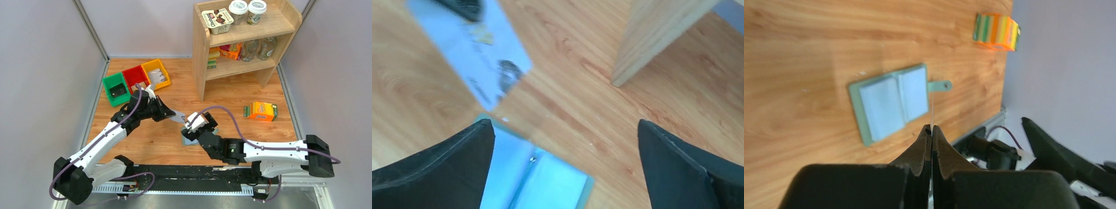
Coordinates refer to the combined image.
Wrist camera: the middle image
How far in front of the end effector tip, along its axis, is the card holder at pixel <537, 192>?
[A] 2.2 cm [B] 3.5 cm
[B]

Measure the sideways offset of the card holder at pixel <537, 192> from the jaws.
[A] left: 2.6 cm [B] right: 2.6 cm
[A]

